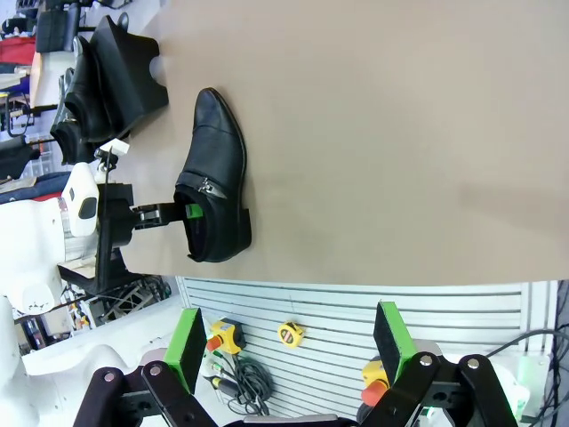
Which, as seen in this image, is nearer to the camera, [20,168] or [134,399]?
[134,399]

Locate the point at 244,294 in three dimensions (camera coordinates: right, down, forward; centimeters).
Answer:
(-10.4, 19.8, 82.1)

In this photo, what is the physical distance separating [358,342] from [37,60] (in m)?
3.56

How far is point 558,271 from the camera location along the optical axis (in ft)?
0.79

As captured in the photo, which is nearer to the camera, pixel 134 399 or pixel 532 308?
pixel 134 399

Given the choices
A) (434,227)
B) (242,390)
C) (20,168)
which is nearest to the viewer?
(434,227)

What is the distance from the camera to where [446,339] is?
0.48m

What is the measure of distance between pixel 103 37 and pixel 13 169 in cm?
143.7

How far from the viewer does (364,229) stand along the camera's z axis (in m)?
0.39

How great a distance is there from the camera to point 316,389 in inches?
28.84

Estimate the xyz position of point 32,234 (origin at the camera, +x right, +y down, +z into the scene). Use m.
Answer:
(-0.301, 0.019, 0.303)

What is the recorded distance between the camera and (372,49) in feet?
1.05

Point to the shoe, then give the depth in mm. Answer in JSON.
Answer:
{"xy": [215, 178], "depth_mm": 467}

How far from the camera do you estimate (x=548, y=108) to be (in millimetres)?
218

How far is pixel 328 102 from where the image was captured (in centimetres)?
37.9

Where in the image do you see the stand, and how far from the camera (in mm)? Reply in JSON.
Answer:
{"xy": [124, 68], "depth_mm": 532}

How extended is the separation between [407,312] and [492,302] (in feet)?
0.50

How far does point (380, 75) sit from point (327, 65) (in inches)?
2.85

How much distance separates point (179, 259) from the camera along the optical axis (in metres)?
0.72
